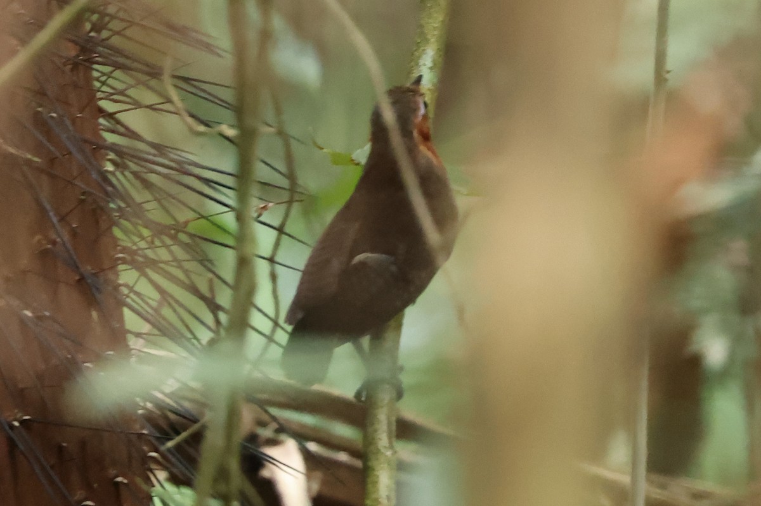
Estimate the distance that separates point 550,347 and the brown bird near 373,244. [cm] 14.4 cm
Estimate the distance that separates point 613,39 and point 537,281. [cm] 7.6 cm
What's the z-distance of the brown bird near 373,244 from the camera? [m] 0.447 m
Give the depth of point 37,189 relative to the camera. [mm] 372 mm
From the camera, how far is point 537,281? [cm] 32.0 cm
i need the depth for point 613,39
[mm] 325 mm
